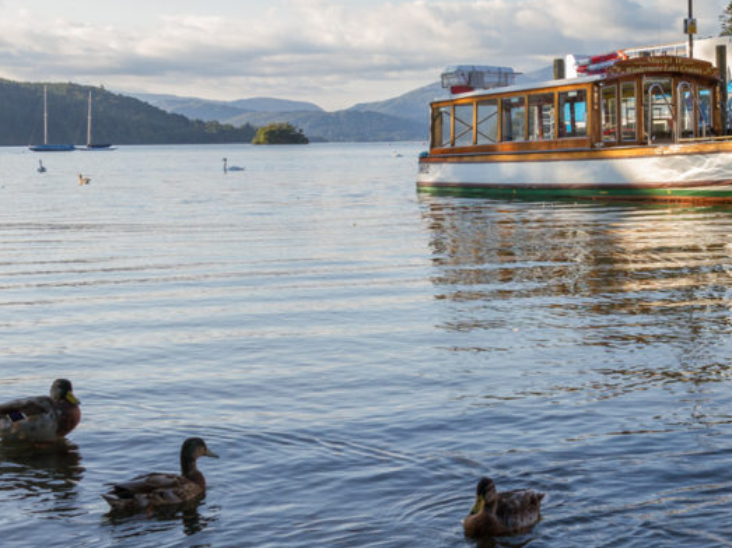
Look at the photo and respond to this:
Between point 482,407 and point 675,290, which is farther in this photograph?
point 675,290

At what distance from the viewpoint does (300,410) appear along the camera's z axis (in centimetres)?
1028

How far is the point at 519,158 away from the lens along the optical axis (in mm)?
41314

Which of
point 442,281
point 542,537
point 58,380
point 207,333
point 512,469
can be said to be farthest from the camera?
point 442,281

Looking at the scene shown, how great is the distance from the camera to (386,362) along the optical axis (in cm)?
1243

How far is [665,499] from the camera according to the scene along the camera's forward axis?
23.4ft

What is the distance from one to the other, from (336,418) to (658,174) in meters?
27.8

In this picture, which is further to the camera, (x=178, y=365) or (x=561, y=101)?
(x=561, y=101)

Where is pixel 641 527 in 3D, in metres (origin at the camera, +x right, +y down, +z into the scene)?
(1.73, 1.60, 6.69)

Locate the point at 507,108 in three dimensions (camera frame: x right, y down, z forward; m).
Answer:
(5.66, -6.66, 42.51)

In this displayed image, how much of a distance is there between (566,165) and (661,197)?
459 centimetres

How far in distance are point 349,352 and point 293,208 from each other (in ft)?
107

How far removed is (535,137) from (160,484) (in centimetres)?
3507

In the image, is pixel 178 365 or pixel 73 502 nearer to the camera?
pixel 73 502

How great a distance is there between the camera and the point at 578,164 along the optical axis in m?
38.3

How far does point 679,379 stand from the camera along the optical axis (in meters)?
10.6

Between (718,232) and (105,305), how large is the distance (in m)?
15.3

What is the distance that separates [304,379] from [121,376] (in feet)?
6.95

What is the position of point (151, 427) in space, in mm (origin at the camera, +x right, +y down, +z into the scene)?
(-1892, 1362, 10045)

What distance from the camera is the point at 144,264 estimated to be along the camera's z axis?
24.3 m

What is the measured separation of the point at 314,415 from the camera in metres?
10.0

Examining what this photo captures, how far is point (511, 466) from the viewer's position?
26.8 feet

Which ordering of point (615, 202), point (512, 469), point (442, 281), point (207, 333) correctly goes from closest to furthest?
point (512, 469), point (207, 333), point (442, 281), point (615, 202)
